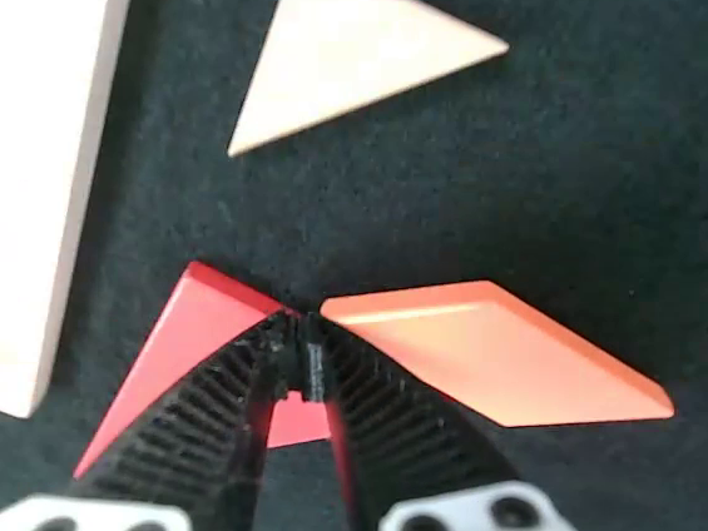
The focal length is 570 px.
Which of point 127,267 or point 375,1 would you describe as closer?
point 375,1

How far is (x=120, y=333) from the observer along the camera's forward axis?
0.429 ft

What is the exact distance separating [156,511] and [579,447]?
104mm

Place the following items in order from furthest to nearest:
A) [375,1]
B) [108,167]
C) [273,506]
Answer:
[273,506], [108,167], [375,1]

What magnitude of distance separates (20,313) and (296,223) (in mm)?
69

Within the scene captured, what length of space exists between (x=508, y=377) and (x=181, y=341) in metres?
0.07

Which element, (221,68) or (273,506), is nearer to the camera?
(221,68)

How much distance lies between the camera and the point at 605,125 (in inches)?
3.88

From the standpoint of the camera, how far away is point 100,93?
0.331 ft

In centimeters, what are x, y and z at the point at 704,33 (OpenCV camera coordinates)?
(5.5, -3.6, 9.0)

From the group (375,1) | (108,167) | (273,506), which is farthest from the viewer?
(273,506)

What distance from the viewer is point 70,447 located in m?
0.15

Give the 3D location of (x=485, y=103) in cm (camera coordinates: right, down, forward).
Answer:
(2.2, -2.8, 9.8)

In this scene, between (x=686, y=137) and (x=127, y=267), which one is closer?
(x=686, y=137)

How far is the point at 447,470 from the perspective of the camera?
88 millimetres

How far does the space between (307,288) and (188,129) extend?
0.04 metres

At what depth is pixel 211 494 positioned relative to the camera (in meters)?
0.08

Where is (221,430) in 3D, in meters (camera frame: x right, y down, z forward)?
(-0.022, 0.027, 0.095)

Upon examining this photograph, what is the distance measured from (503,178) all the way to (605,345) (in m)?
0.05

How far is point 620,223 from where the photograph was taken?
0.354ft

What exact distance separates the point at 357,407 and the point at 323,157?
0.150ft

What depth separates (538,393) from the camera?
12.4 centimetres

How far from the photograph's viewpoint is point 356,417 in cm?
9.9
